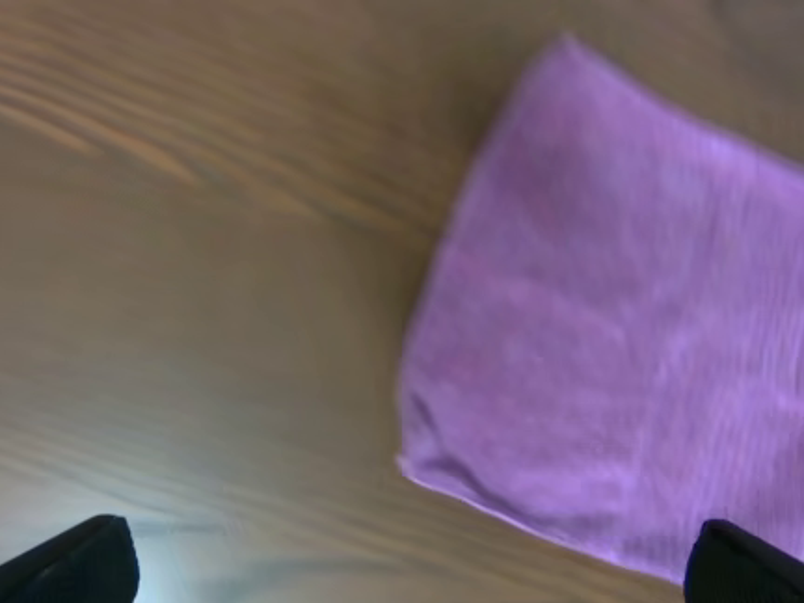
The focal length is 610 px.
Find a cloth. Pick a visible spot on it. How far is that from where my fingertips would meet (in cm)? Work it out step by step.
Where the fingertips would meet: at (400, 550), depth: about 9.5 cm
Cloth: at (648, 322), depth: about 38.7 cm
Forward = object depth - fingertip depth = 38.7 - 9.5 = 29.2 cm
Right of the fingertips: about 15.6 cm
Down from the fingertips: about -4.3 cm
Straight-line distance = sqrt(forward^2 + right^2 + down^2) = sqrt(29.2^2 + 15.6^2 + (-4.3)^2) = 33.4 cm
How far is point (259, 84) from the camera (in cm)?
36.1
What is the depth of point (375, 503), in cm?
34.3
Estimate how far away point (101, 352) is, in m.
0.33
